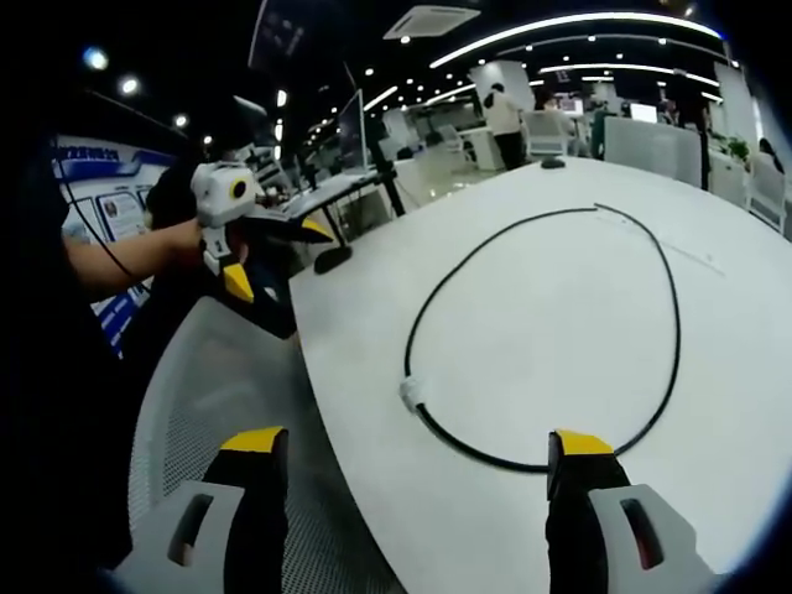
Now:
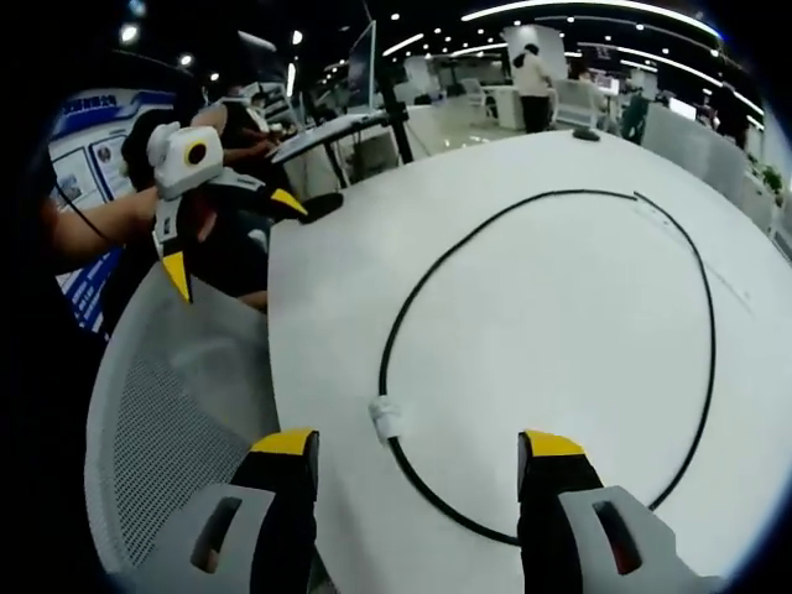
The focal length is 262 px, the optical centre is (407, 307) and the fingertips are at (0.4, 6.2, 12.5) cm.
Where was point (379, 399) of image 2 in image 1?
[406, 379]
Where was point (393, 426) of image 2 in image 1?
[419, 395]
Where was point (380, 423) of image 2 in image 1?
[409, 395]
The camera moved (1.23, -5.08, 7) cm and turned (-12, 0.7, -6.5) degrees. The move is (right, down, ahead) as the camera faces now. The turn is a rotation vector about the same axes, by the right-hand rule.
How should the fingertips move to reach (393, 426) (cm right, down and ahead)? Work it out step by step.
In image 1: (419, 395)
Lens distortion: small
With the camera's turn undone = (419, 395) rotated by (12, -0.7, 6.5) degrees = (409, 338)
Disparity in y = 338 - 426 = -88 px
Pixels from centre = 338 - 307 = 31 px
Depth = (focal length × move down - pixels from centre × move ahead) / disparity = (262 × (-5.08) - 31 × 7) / (-88) = (-1330.96 - 217) / (-88) = -1547.96 / (-88) = 17.6 cm
Right of the camera ≈ -1.0 cm
Down from the camera ≈ 8.6 cm
From the fingertips = (right, down, depth) - fingertips = (-1.0, 8.6, 17.6) - (0.4, 6.2, 12.5) = (-1.4, 2.4, 5.1) cm
If I closed now, would that point be between the fingertips? no
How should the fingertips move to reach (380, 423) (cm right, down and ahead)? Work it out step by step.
In image 1: (409, 395)
Lens distortion: small
With the camera's turn undone = (409, 395) rotated by (12, -0.7, 6.5) degrees = (399, 337)
Disparity in y = 337 - 423 = -86 px
Pixels from centre = 337 - 307 = 30 px
Depth = (focal length × move down - pixels from centre × move ahead) / disparity = (262 × (-5.08) - 30 × 7) / (-86) = (-1330.96 - 210) / (-86) = -1540.96 / (-86) = 17.9 cm
Right of the camera ≈ -2.0 cm
Down from the camera ≈ 8.5 cm
From the fingertips = (right, down, depth) - fingertips = (-2.0, 8.5, 17.9) - (0.4, 6.2, 12.5) = (-2.4, 2.3, 5.4) cm
If I closed now, would that point be between the fingertips? no
